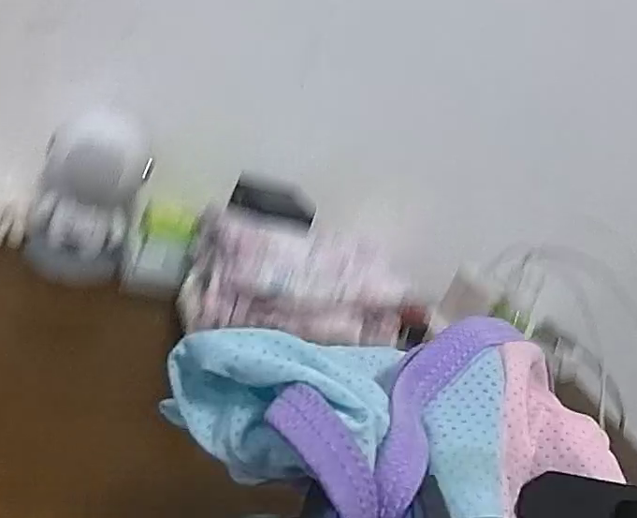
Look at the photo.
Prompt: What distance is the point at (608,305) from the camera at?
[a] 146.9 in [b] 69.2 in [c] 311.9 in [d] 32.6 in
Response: d

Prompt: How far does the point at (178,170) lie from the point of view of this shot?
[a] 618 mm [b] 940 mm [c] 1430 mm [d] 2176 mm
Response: a

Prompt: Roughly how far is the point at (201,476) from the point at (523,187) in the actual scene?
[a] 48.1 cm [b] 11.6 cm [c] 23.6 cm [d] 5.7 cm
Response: a

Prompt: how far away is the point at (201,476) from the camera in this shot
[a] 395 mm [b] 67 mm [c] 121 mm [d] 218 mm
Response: a

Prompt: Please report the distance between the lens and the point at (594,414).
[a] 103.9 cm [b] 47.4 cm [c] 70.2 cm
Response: c

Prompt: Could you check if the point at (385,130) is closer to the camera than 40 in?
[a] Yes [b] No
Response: a

